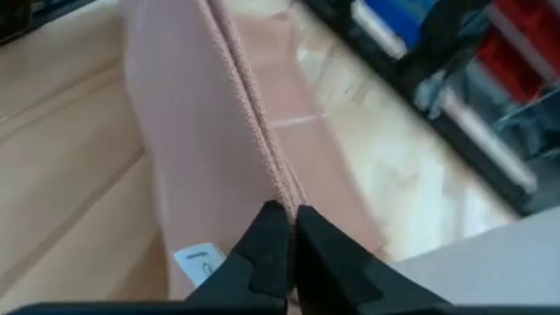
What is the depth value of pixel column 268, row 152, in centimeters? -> Approximately 10.4 cm.
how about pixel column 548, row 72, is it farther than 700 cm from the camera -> No
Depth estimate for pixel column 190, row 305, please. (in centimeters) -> Approximately 3.4 cm.
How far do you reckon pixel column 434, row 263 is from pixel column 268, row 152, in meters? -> Estimated: 0.334 m.
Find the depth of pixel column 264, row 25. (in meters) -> 0.503 m from the camera.
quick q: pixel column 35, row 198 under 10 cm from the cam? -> No
